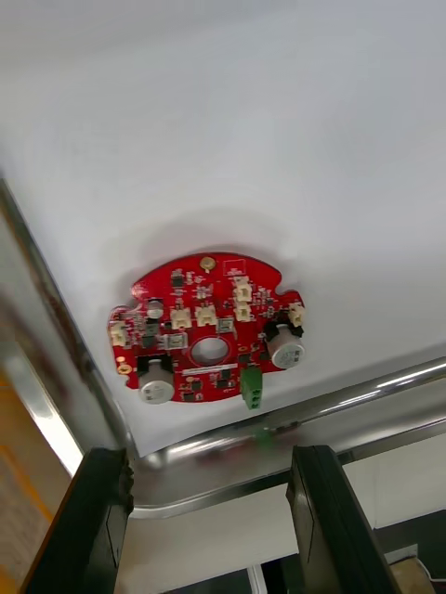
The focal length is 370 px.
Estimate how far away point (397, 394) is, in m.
0.208
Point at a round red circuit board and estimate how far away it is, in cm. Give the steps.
Pixel: (207, 339)
Opposite edges: (112, 349), (303, 304)
Size in pixels = √((303 - 112)² + (349 - 304)²) = 196 px
Physical size ≈ 9.1 cm
Depth = focal length × physical size / size in pixels = 370 × 9.1 / 196 = 17.2 cm
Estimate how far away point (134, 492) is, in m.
0.187
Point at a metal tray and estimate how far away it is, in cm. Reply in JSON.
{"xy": [308, 415], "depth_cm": 20.8}
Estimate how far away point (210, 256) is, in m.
0.151
